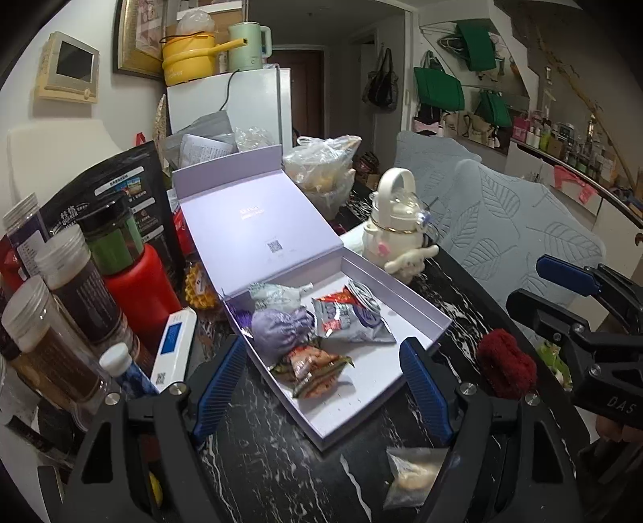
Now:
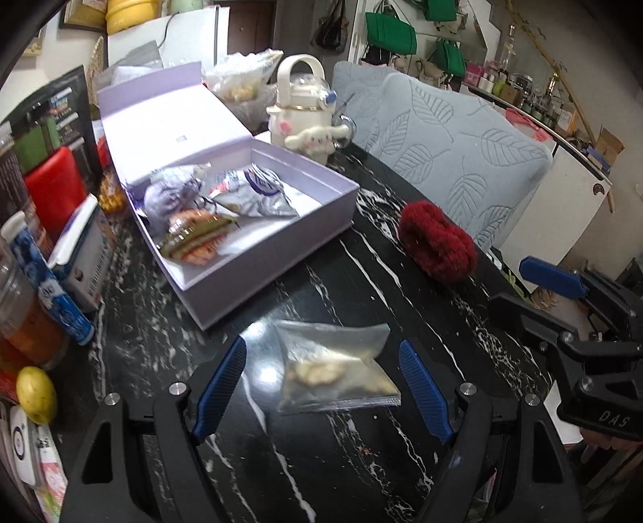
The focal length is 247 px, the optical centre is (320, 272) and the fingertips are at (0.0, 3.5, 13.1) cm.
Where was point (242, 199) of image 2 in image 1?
[350, 332]
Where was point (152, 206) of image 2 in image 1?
[264, 336]
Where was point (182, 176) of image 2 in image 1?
[288, 301]
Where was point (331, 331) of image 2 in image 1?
[427, 453]
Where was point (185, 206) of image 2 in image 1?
[298, 340]
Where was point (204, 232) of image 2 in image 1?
[324, 373]
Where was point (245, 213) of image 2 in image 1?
[349, 340]
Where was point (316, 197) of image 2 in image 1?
[409, 319]
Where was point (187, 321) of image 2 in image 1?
[306, 442]
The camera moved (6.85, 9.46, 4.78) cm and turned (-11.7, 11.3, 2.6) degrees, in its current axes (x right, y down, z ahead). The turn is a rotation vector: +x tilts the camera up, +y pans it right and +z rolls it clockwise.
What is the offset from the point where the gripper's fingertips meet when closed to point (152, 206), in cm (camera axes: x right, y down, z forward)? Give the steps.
Same point in image 1: (264, 336)
Lens distortion: too large to triangulate
Depth by eye ~ 21.6 cm
Right of the camera ~ -18.3 cm
Down from the camera ~ -7.1 cm
Offset = (right, down, depth) - fingertips = (-18.3, -7.1, 21.6) - (0.0, 3.5, 13.1) = (-18.3, -10.6, 8.5) cm
Between the fingers? no
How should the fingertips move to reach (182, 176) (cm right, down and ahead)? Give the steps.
Same point in image 1: (288, 301)
Lens distortion: too large to triangulate
Depth by eye ~ 25.2 cm
Right of the camera ~ -16.9 cm
Down from the camera ~ -11.7 cm
Offset = (right, down, depth) - fingertips = (-16.9, -11.7, 25.2) - (0.0, 3.5, 13.1) = (-16.9, -15.2, 12.1) cm
Between the fingers? no
